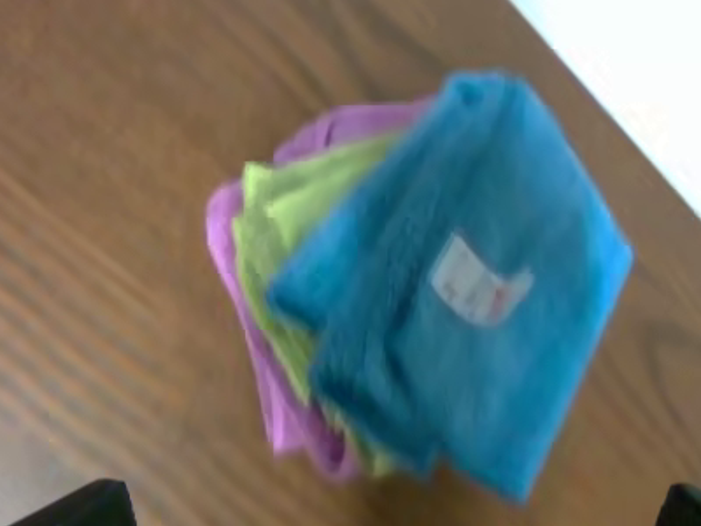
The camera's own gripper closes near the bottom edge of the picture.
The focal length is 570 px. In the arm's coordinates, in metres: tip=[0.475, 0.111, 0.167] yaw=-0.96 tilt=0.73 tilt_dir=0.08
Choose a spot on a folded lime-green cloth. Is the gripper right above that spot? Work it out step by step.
Folded lime-green cloth: pixel (286, 220)
Where the gripper would land: (222, 442)
Gap right in the image ≈ 0.010 m
Gap up in the image ≈ 0.088 m
Image right, in the arm's axes = (cos(yaw), sin(yaw)) = (cos(-0.96), sin(-0.96)) = (0.574, -0.819)
Image up, in the arm's axes = (-sin(yaw), cos(yaw)) = (0.819, 0.574)
Move = gap right × image right + gap up × image up = 0.010 × (0.574, -0.819) + 0.088 × (0.819, 0.574) = (0.078, 0.042) m
Target = tip + move = (0.475, 0.111) + (0.078, 0.042) = (0.553, 0.153) m
Length of the move = √(0.078² + 0.042²) = 0.089 m
Lined up (within 0.02 m)? 0.089 ≥ 0.02, so no
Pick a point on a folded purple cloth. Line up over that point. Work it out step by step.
Folded purple cloth: pixel (225, 256)
Where the gripper would land: (222, 442)
Gap right in the image ≈ -0.006 m
Gap up in the image ≈ 0.080 m
Image right, in the arm's axes = (cos(yaw), sin(yaw)) = (cos(-0.96), sin(-0.96)) = (0.574, -0.819)
Image up, in the arm's axes = (-sin(yaw), cos(yaw)) = (0.819, 0.574)
Move = gap right × image right + gap up × image up = -0.006 × (0.574, -0.819) + 0.080 × (0.819, 0.574) = (0.062, 0.051) m
Target = tip + move = (0.475, 0.111) + (0.062, 0.051) = (0.537, 0.162) m
Length of the move = √(0.062² + 0.051²) = 0.080 m
Lined up before moving (within 0.02 m)? 0.080 ≥ 0.02, so no
